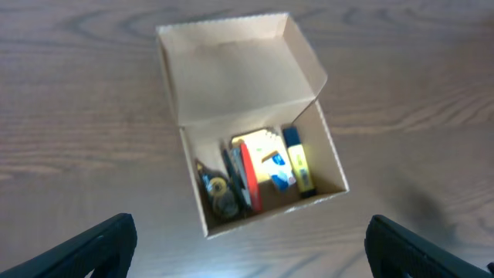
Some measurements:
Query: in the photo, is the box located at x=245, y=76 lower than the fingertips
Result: No.
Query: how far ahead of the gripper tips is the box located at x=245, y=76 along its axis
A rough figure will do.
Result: 29 cm in the pointing direction.
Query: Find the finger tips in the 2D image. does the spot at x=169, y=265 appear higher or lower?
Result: In the 2D image, the spot at x=169, y=265 appears lower than the finger tips.
